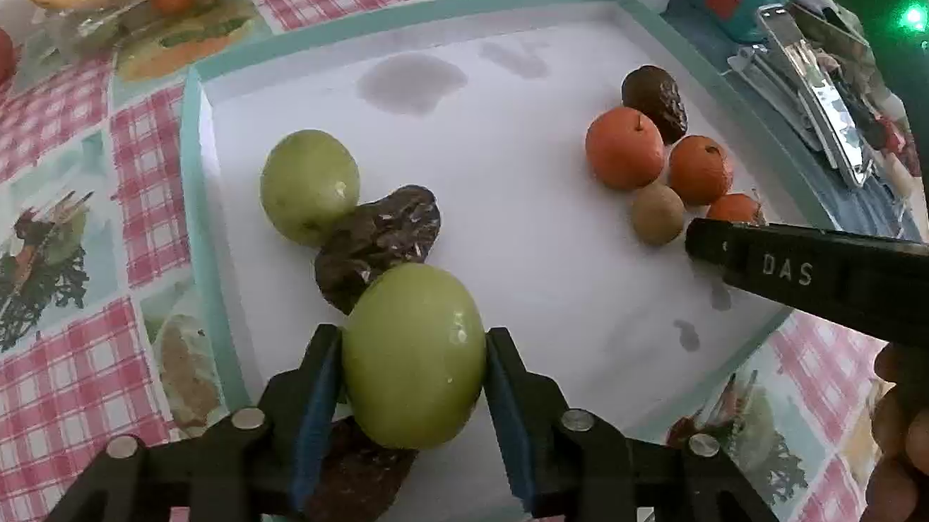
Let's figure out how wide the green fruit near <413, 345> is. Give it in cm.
about 3 cm
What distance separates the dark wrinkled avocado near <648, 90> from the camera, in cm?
about 20 cm
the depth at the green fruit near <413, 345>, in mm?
about 92 mm
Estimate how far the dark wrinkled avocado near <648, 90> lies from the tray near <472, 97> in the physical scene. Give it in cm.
about 10 cm
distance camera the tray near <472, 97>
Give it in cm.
about 23 cm
